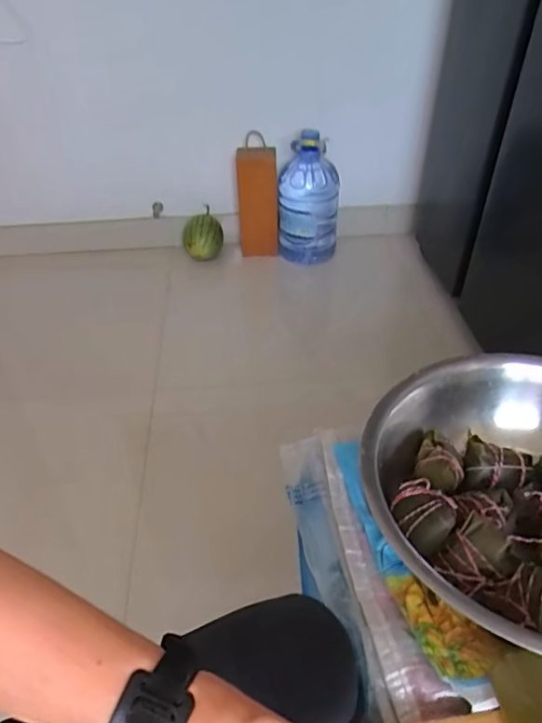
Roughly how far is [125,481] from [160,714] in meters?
1.543

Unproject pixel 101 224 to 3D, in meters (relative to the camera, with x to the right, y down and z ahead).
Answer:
(-0.647, -0.526, 2.030)

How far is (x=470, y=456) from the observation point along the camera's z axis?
635 mm

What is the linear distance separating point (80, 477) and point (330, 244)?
116.7 cm

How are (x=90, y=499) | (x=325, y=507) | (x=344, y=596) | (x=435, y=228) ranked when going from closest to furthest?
(x=344, y=596) < (x=325, y=507) < (x=90, y=499) < (x=435, y=228)

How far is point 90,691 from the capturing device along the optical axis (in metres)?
0.270

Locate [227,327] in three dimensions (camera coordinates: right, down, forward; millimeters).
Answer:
(-158, -124, 1938)

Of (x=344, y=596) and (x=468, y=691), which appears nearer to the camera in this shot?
(x=468, y=691)

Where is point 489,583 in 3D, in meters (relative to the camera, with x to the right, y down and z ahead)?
(0.221, 0.225, 0.536)

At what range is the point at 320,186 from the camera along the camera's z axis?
1803 millimetres

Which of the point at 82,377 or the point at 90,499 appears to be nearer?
the point at 90,499

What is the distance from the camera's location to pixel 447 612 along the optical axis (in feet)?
1.768

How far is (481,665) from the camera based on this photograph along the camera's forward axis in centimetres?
48.7

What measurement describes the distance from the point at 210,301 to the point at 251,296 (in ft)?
0.514

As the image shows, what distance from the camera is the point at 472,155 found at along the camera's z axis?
1711mm

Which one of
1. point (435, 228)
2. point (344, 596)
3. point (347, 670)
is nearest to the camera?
point (347, 670)

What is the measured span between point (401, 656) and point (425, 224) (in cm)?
172.3

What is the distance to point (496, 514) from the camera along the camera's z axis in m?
0.577

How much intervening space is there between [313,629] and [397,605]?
12.4 cm

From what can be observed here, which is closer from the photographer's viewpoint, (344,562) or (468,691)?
(468,691)

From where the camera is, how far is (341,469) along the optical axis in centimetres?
67.9

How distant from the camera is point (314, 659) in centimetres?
45.0

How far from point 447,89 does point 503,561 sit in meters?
1.526
